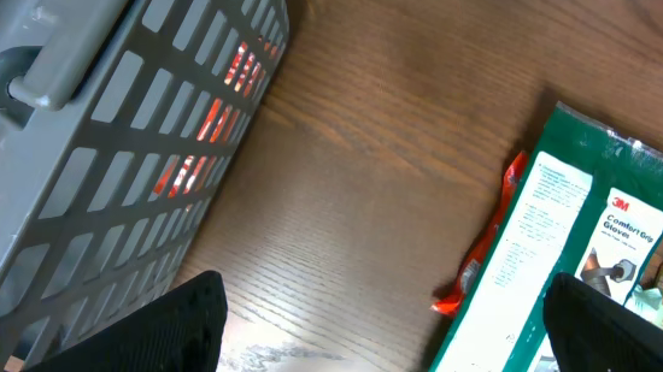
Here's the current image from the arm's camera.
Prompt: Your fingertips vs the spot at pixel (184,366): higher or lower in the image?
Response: higher

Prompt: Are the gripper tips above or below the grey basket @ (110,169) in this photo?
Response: below

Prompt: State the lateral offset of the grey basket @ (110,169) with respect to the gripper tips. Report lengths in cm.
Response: 10.6 centimetres left

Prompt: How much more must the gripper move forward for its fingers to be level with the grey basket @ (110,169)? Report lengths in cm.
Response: 6.3 centimetres

